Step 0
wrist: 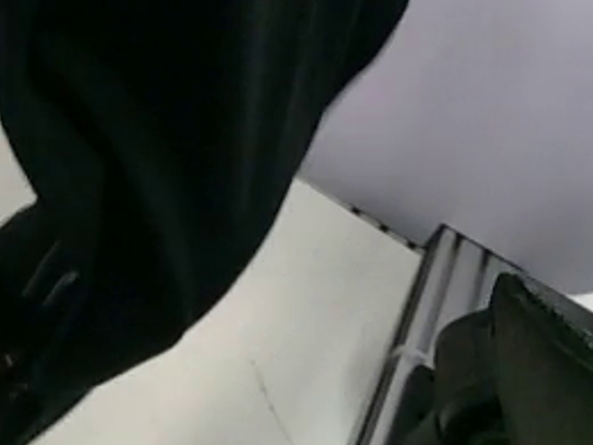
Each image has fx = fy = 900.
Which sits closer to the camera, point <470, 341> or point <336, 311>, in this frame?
Point <470, 341>

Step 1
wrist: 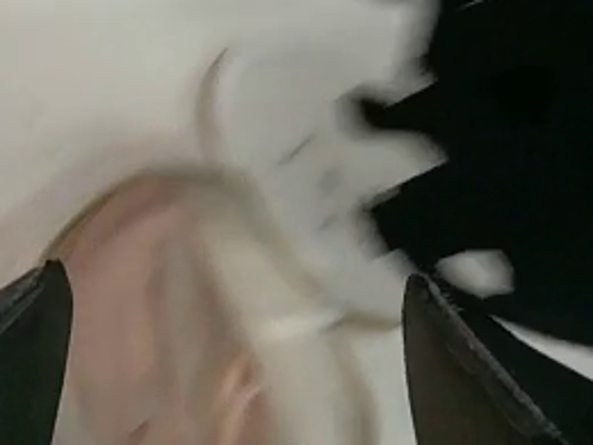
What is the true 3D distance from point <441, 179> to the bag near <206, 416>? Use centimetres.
~19.8 centimeters

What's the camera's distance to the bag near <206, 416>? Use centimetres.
~41.1 centimeters

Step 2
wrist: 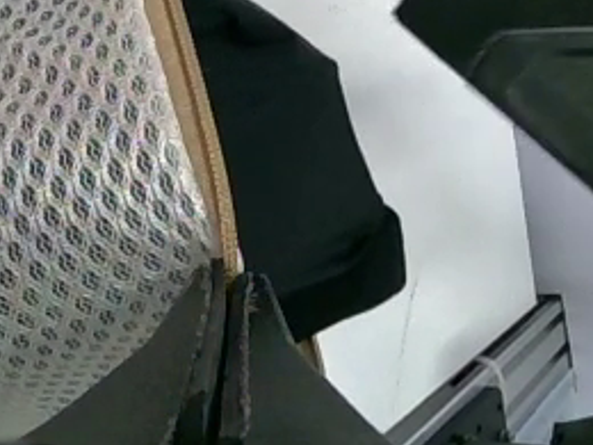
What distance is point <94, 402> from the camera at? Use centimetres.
~9.0 centimeters

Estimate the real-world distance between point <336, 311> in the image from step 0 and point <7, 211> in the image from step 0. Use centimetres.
~25.8 centimeters

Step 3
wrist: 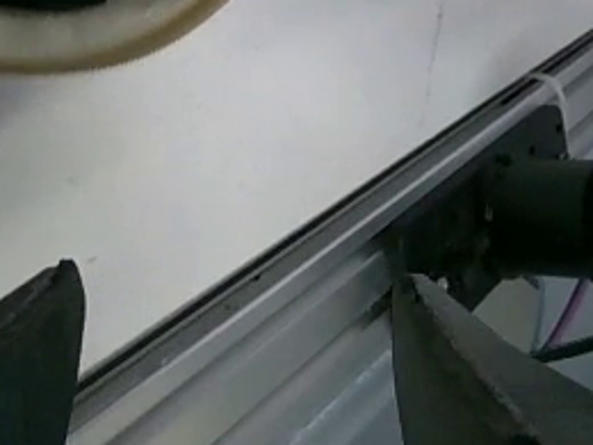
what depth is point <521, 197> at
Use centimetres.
~46.7 centimeters

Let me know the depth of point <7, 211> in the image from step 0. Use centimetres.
~62.3 centimeters

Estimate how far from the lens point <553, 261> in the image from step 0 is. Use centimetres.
~82.4 centimeters

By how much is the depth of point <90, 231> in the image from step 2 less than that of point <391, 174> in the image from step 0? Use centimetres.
68.0 centimeters

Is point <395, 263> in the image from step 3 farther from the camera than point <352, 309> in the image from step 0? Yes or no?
No

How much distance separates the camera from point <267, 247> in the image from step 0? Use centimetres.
~71.8 centimeters

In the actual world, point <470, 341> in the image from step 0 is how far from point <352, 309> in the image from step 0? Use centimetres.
~18.5 centimeters

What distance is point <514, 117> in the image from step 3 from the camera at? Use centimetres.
~52.3 centimeters

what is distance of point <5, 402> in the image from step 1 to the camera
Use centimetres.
~11.5 centimeters

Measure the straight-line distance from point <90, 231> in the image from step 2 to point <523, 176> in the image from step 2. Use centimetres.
~68.8 centimeters

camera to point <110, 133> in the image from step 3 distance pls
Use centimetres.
~30.0 centimeters

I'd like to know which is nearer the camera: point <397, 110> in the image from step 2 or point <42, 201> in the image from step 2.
Point <42, 201> in the image from step 2

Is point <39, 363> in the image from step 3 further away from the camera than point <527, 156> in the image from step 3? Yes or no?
No

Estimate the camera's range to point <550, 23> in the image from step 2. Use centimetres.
~27.6 centimeters

